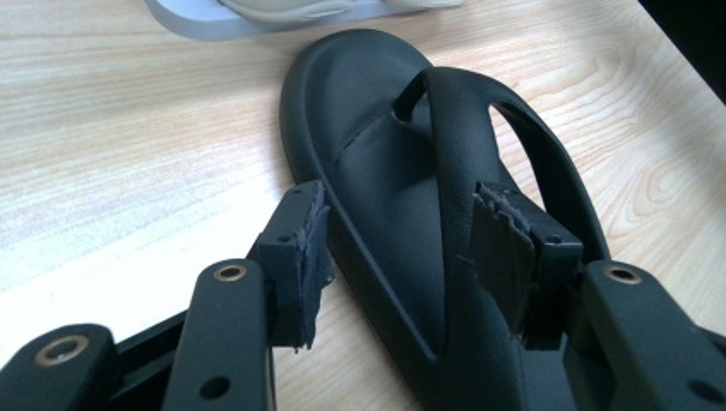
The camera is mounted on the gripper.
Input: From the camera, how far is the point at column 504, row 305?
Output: It's 8.9 centimetres away.
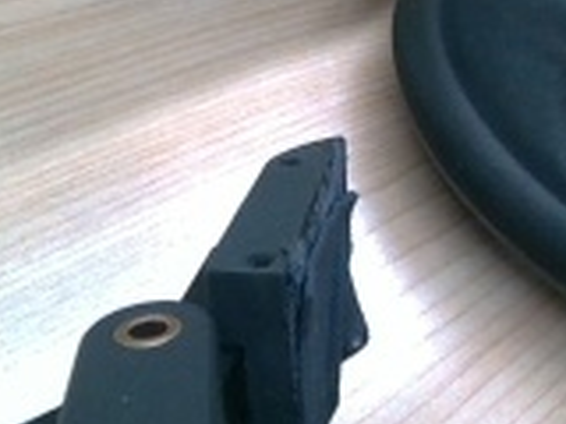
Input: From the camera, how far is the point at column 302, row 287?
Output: It's 8.1 centimetres away.
